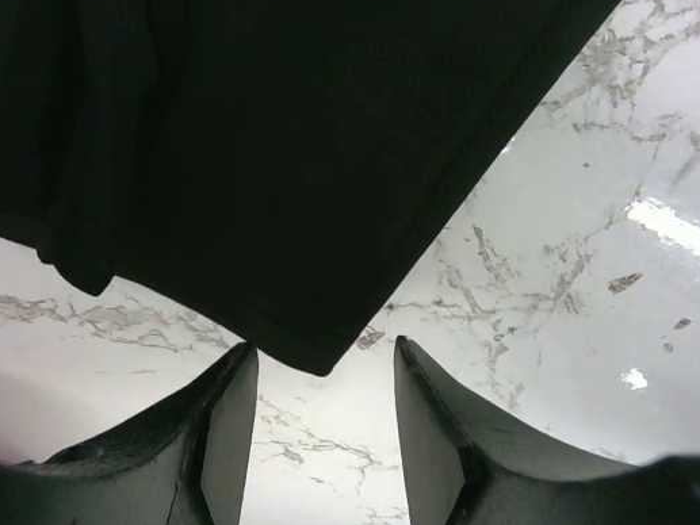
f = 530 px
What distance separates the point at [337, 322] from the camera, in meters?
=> 0.170 m.
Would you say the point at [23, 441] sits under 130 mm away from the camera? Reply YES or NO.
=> NO.
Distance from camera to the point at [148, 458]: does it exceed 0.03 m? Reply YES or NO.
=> YES.
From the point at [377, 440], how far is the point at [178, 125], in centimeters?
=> 14.8 cm.
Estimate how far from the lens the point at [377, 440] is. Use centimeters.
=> 21.8 cm.
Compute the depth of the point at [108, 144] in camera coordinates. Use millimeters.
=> 122 mm.
